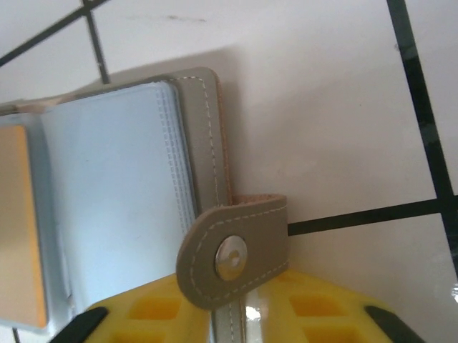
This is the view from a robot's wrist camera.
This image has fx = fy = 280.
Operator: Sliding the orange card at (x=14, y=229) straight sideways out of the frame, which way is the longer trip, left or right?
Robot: right
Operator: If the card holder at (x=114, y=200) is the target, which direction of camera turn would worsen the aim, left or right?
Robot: right
